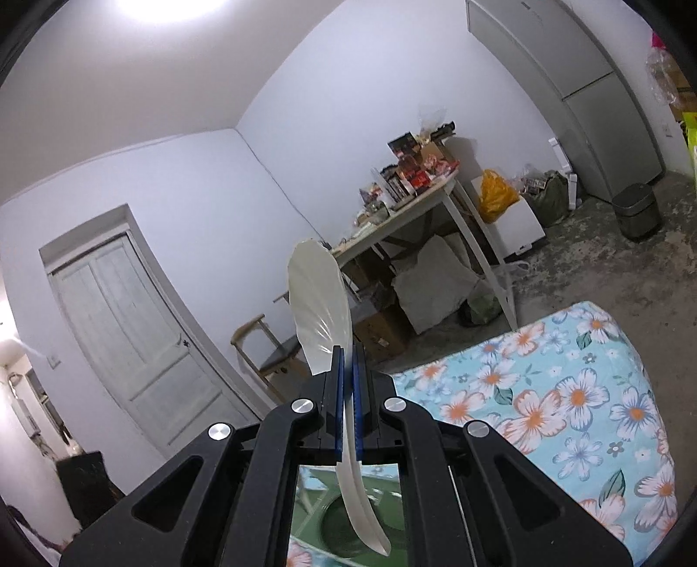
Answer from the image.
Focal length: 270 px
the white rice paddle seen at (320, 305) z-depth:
0.14m
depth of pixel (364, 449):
0.06m
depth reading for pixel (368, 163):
2.25m
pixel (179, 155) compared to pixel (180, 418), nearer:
pixel (180, 418)
